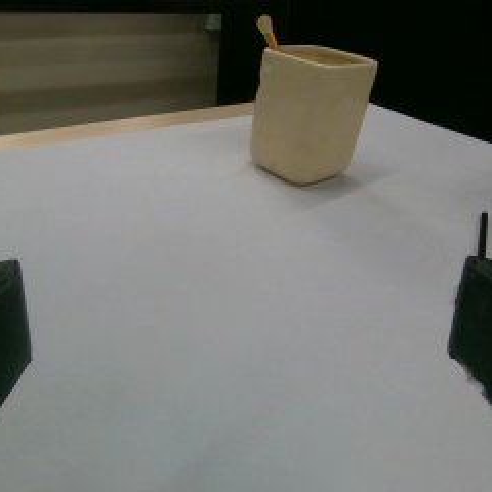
[request] I'd like the distance from the camera to the cream square cup near (316, 78). I need it in centimetres. No need to be exact.
[reply] 36
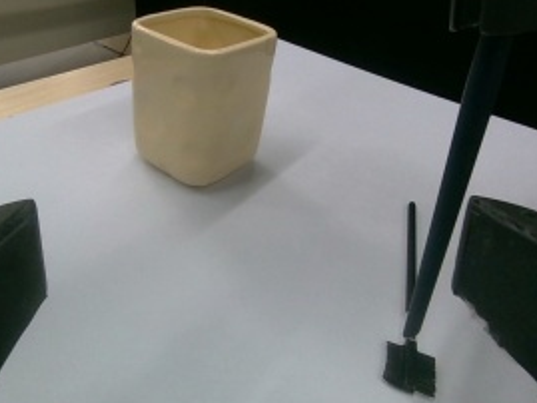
[request] I'd like the distance from the camera to the cream square cup near (188, 140). I need it in centimetres. No need to be exact.
[reply] 30
